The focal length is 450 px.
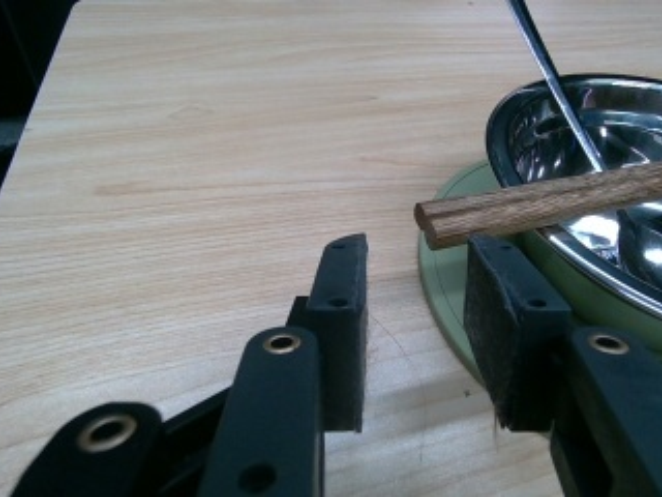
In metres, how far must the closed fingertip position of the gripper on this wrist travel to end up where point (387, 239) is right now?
0.07

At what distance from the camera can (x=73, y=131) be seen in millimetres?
223

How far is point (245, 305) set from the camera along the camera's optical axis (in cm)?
15.8

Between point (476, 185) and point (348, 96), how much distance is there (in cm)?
9.8

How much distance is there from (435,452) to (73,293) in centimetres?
13.0

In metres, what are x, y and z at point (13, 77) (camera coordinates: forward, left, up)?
(1.217, 0.810, 0.439)

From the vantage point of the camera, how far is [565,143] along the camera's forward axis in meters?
0.17

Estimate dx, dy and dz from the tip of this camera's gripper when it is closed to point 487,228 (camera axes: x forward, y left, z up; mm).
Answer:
(-16, -14, 11)

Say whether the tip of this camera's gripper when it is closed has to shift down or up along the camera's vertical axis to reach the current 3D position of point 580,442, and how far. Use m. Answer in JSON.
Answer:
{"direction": "down", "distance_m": 0.023}

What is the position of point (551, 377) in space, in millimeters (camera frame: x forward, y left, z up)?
(72, -37, -22)

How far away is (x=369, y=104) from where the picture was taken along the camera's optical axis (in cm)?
25.1

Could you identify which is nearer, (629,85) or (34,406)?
(34,406)

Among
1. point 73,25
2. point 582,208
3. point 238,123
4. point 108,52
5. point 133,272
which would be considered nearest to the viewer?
point 582,208

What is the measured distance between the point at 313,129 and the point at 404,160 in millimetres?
50

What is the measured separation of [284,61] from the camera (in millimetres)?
281

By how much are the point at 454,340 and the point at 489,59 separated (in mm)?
233

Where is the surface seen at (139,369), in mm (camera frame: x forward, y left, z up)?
(142, 58, -37)

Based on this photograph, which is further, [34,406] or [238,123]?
[238,123]

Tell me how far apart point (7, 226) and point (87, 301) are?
0.176ft

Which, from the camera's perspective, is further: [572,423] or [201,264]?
[201,264]

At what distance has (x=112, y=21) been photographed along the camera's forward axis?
30.7 cm

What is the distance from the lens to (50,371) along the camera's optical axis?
0.14 m

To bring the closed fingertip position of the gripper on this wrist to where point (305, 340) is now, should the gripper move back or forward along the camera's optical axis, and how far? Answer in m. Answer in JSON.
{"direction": "back", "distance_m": 0.043}

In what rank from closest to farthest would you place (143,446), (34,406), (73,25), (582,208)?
(143,446) → (582,208) → (34,406) → (73,25)

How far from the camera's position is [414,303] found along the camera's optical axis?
6.27 inches

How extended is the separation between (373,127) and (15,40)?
4.225ft

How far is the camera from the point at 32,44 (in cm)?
116.6
